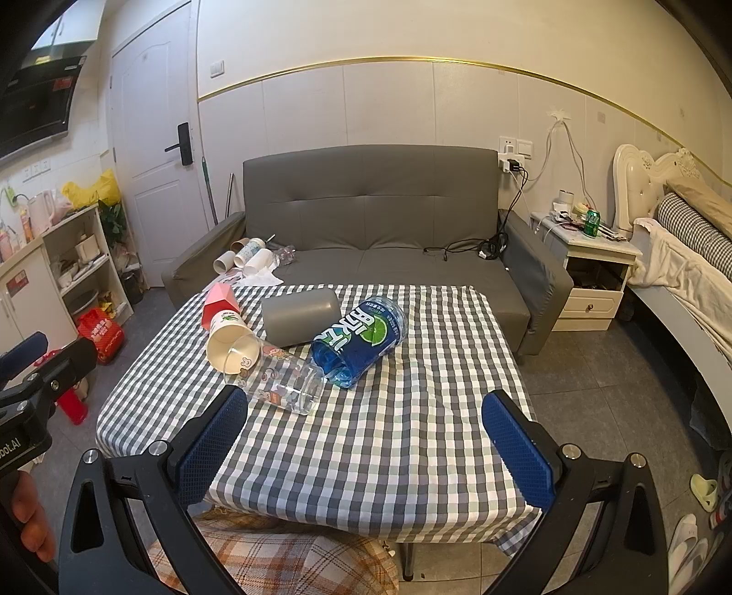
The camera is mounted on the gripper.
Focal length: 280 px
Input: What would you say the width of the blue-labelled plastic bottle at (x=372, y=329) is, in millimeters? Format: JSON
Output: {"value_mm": 61}
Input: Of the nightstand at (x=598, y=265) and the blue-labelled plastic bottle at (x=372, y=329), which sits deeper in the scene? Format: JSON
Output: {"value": "nightstand"}
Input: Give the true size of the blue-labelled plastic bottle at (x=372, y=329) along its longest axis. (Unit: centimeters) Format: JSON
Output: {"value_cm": 11.7}
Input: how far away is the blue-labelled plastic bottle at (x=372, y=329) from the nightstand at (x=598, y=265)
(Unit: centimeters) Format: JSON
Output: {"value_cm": 145.0}
